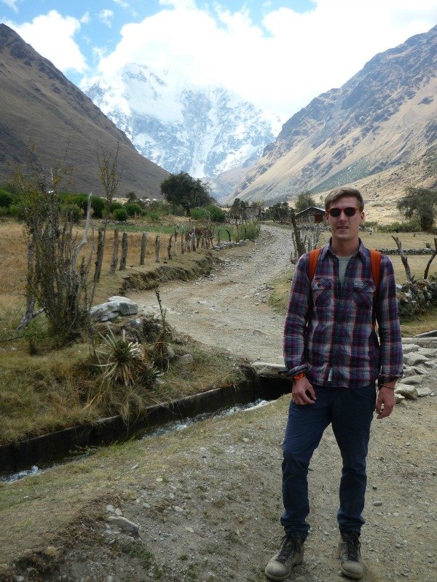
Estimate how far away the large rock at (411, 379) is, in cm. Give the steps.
Edge pixels: (401, 382), (423, 377)
Physical size ≈ 32.3 cm
Size in pixels = √((423 − 401)² + (382 − 377)²) = 23 px
Focal length ≈ 500 px
Depth = focal length × physical size ÷ size in pixels = 500 × 32.3 ÷ 23 = 702.2 cm
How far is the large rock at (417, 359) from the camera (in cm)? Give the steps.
Edge pixels: (403, 359), (427, 358)
Physical size ≈ 39.1 cm
Size in pixels = √((427 − 403)² + (359 − 358)²) = 24 px
Depth = focal length × physical size ÷ size in pixels = 500 × 39.1 ÷ 24 = 814.6 cm
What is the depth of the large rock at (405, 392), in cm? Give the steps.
Edge pixels: (395, 389), (417, 393)
Physical size ≈ 30.3 cm
Size in pixels = √((417 − 395)² + (393 − 389)²) = 22 px
Depth = focal length × physical size ÷ size in pixels = 500 × 30.3 ÷ 22 = 688.6 cm
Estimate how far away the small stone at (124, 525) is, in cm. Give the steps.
Edge pixels: (107, 518), (139, 533)
Physical size ≈ 22.9 cm
Size in pixels = √((139 − 107)² + (533 − 518)²) = 35 px
Depth = focal length × physical size ÷ size in pixels = 500 × 22.9 ÷ 35 = 327.1 cm
